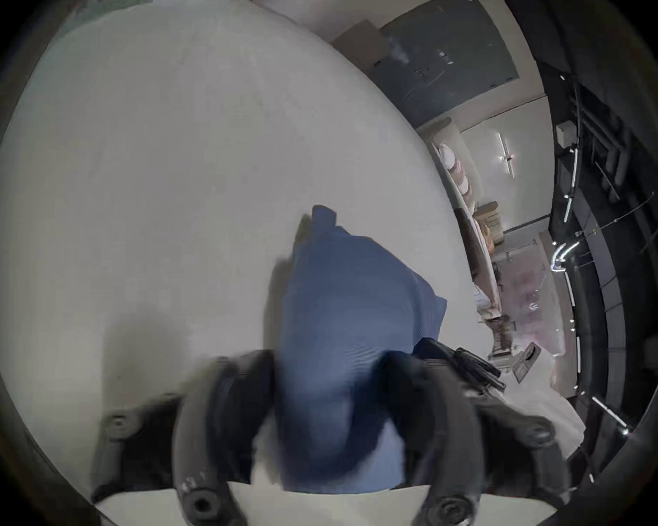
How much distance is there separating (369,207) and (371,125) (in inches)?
11.19

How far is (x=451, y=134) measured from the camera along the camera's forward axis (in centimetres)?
215.0

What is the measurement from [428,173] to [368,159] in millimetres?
563

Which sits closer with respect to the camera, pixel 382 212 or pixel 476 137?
pixel 382 212

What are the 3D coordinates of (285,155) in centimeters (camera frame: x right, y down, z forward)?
(-4.0, -9.8, 16.7)

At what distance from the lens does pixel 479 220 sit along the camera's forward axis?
3.783m

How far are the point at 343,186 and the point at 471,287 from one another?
28.62 inches

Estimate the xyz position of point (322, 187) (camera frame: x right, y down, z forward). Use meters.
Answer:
(-0.007, -0.073, 0.188)

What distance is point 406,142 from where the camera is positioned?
2.019 ft

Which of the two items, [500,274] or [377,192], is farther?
[500,274]

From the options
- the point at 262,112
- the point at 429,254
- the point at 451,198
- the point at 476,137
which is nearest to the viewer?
the point at 262,112

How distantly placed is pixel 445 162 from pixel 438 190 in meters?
2.077

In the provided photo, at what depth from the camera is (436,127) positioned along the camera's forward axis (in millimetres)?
2199

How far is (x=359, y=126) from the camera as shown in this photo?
32.8cm

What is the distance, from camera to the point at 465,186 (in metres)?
2.540

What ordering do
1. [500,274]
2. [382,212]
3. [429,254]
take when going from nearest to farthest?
1. [382,212]
2. [429,254]
3. [500,274]

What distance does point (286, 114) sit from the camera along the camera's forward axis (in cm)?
18.8

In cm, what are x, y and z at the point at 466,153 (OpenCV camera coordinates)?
(212.0, -170.6, 239.1)

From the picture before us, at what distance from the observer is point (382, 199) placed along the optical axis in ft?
0.906

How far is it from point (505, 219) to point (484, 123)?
2.835 meters

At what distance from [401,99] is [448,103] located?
680 mm

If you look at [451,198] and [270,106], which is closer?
[270,106]

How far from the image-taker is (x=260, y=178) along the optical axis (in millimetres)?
139
